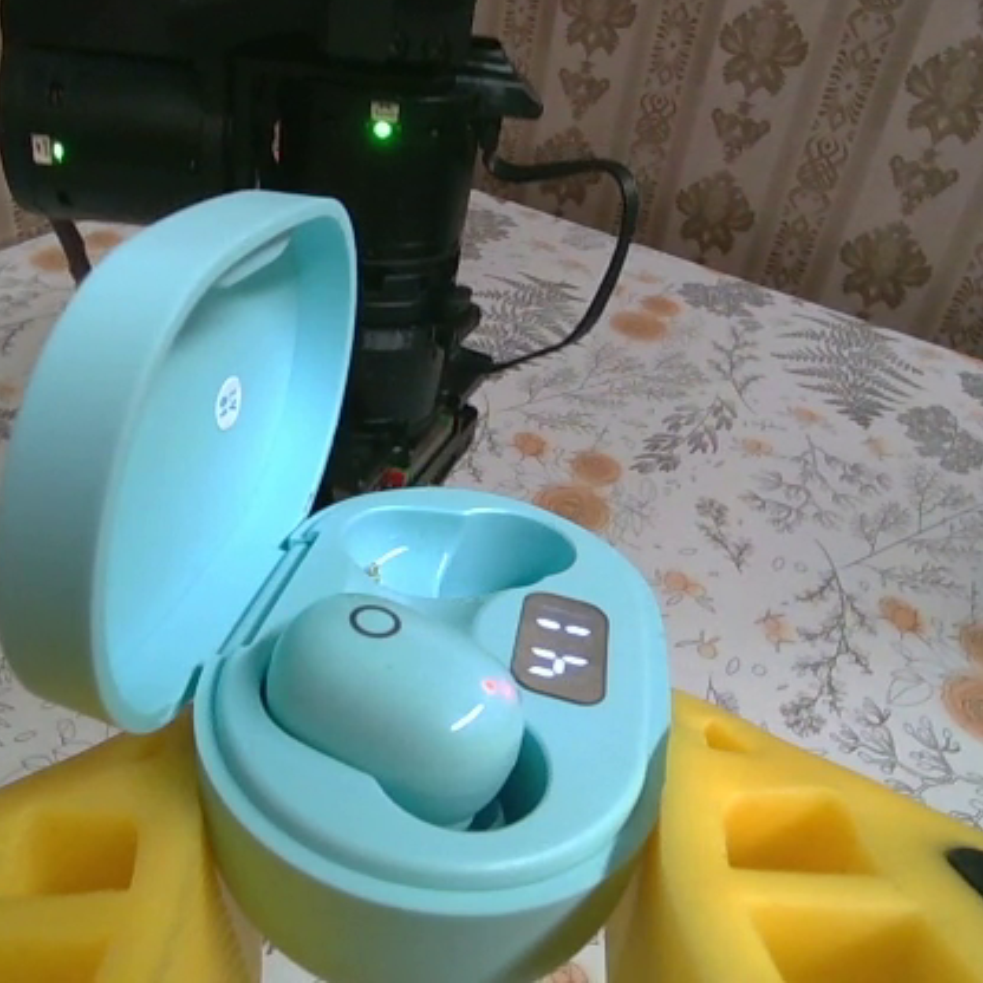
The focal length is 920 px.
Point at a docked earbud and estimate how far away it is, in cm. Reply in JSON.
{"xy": [379, 686], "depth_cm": 6.8}
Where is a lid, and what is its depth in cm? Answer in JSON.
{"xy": [178, 417], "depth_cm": 8.3}
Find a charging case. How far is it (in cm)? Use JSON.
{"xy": [161, 544], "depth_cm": 8.4}
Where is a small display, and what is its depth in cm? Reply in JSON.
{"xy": [561, 629], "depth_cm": 8.5}
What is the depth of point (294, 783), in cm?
6.5
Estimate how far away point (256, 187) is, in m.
0.26
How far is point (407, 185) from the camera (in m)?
0.25
